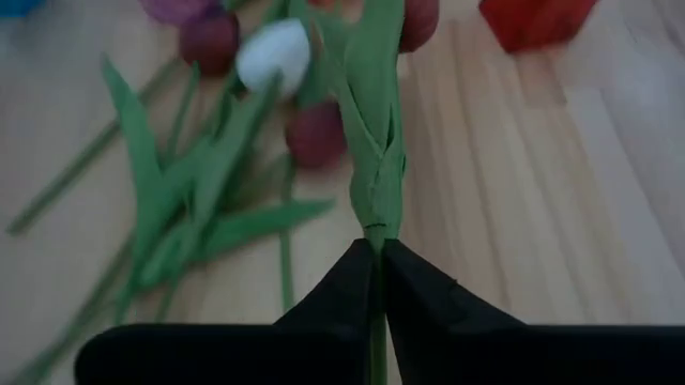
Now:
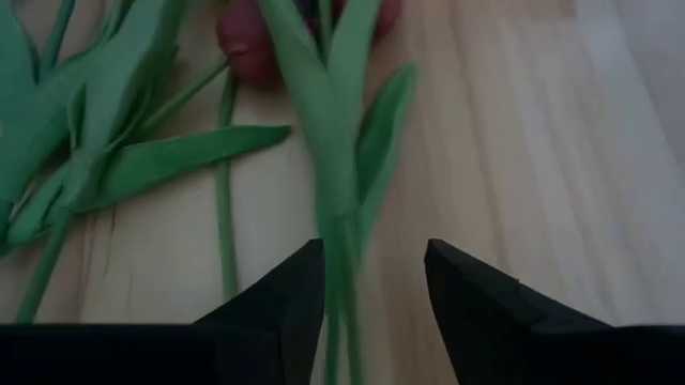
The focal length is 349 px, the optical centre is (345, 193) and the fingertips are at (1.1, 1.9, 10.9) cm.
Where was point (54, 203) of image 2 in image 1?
[171, 256]
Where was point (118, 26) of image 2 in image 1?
[217, 135]
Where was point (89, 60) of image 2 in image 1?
[197, 159]
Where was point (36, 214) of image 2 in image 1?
[158, 263]
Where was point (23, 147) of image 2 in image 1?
[152, 215]
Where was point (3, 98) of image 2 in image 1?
[141, 183]
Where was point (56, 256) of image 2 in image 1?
[172, 292]
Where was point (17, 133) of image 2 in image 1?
[149, 206]
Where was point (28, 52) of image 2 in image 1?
[158, 151]
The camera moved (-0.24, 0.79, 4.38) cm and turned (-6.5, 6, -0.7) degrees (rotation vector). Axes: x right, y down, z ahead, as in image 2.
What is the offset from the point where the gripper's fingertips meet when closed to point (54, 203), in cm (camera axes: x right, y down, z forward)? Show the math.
Match in image 1: (171, 256)
Lens distortion: small
Corrected for the turn = (171, 256) rotated by (6.5, -6, 0.7) degrees = (125, 216)
Parallax in x = 125 - 54 = 71 px
Pixels from centre = 125 - 345 = -220 px
Depth = (focal length * move right - pixels from centre * move ahead) / parallax = (349 * (-0.24) - (-220) * 4.38) / 71 = (-83.76 - (-963.6)) / 71 = 879.84 / 71 = 12.4 cm
Right of the camera: about -10.5 cm
Down from the camera: about 0.4 cm
From the fingertips = (right, down, depth) - fingertips = (-10.5, 0.4, 12.4) - (1.1, 1.9, 10.9) = (-11.6, -1.5, 1.5) cm
Between the fingers? no
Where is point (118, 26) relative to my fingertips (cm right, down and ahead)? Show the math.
Match in image 1: (217, 135)
Lens distortion: small
Corrected for the turn = (217, 135) rotated by (6.5, -6, 0.7) degrees = (171, 88)
Parallax in y = 88 - 26 = 62 px
Pixels from centre = 88 - 193 = -105 px
Depth = (focal length * move down - pixels from centre * move ahead) / parallax = (349 * 0.79 - (-105) * 4.38) / 62 = (275.71 - (-459.9)) / 62 = 735.61 / 62 = 11.9 cm
Right of the camera: about -7.9 cm
Down from the camera: about -5.8 cm
From the fingertips = (right, down, depth) - fingertips = (-7.9, -5.8, 11.9) - (1.1, 1.9, 10.9) = (-9.0, -7.7, 1.0) cm
Between the fingers? no
